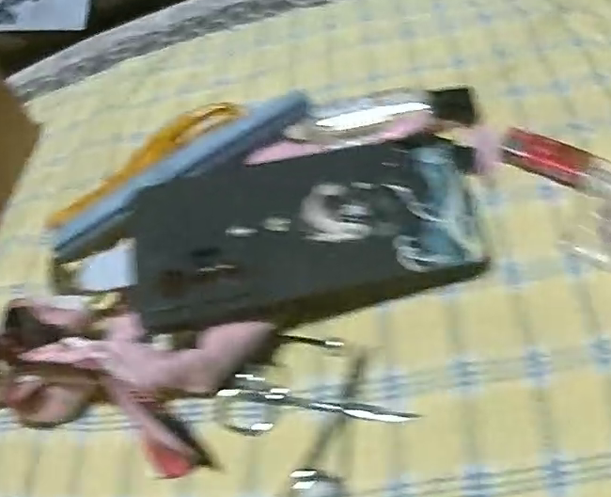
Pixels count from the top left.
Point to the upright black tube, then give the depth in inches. I'd need a view that shows the upright black tube, and this one doesn't.
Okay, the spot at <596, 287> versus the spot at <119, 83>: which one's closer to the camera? The spot at <596, 287> is closer.
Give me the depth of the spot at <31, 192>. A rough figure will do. About 16 inches from the camera.
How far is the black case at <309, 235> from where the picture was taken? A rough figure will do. About 10 inches.
